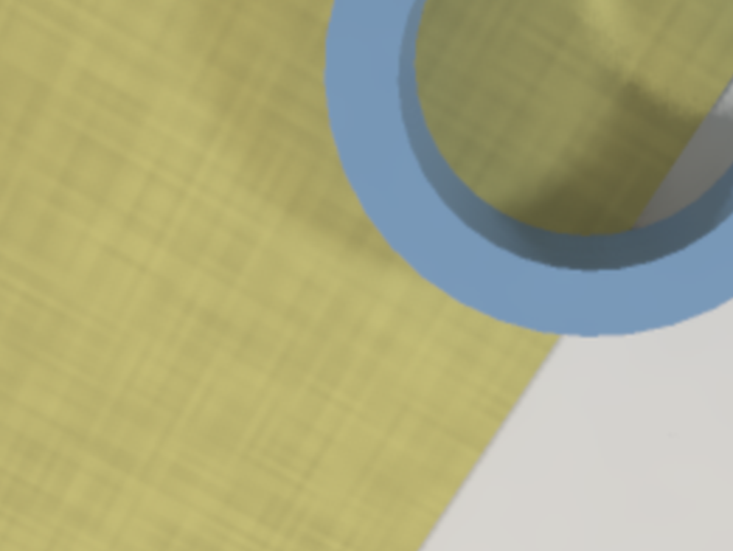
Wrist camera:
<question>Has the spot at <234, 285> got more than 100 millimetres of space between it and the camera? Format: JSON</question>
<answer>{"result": true}</answer>
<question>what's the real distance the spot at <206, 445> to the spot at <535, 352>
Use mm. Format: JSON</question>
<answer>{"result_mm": 85}</answer>
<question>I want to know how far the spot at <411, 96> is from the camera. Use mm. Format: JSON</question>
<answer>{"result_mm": 214}</answer>
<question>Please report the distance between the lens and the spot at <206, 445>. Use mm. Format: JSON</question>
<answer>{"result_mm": 262}</answer>
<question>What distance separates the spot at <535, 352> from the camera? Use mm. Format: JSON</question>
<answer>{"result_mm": 238}</answer>
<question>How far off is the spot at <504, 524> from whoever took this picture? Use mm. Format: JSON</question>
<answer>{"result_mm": 257}</answer>
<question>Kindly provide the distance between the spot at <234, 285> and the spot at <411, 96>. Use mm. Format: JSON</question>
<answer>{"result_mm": 65}</answer>
